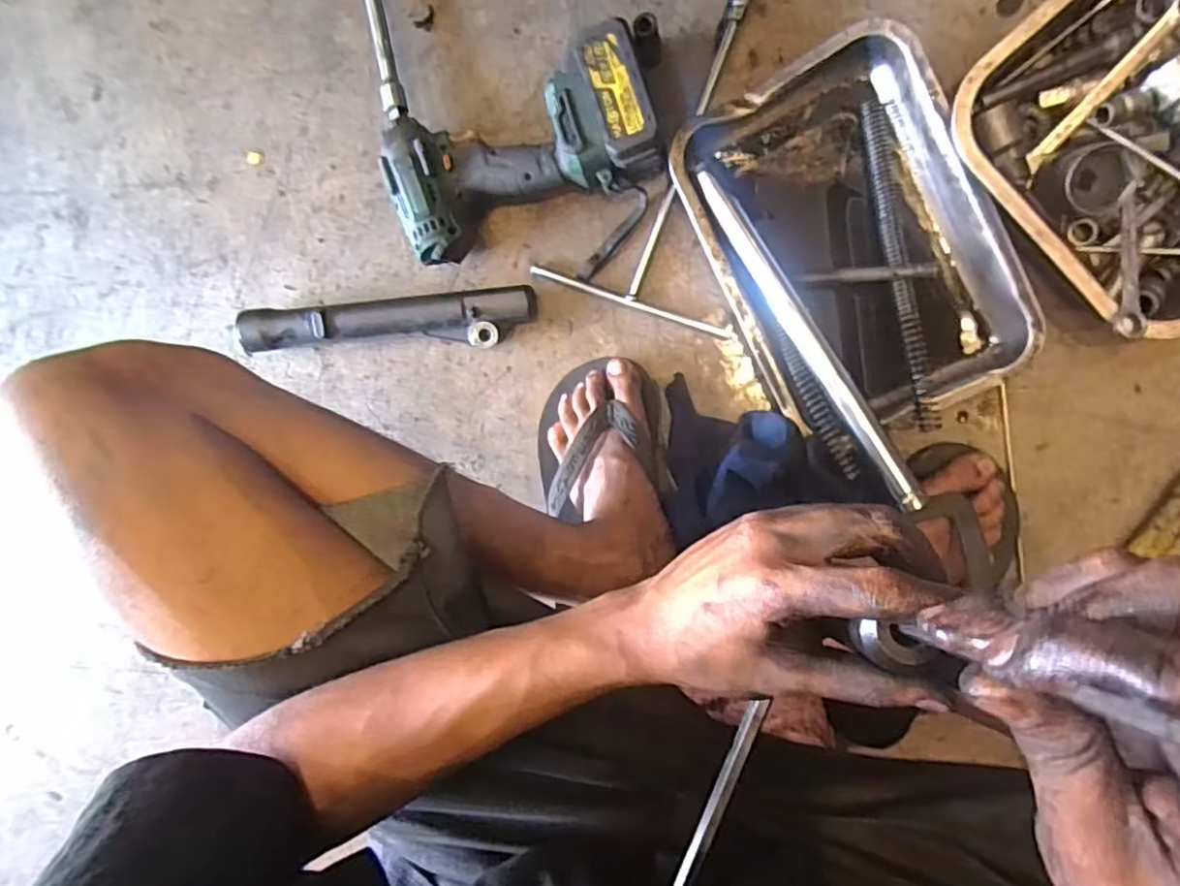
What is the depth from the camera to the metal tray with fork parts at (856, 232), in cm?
54.5
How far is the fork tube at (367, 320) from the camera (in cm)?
61.3
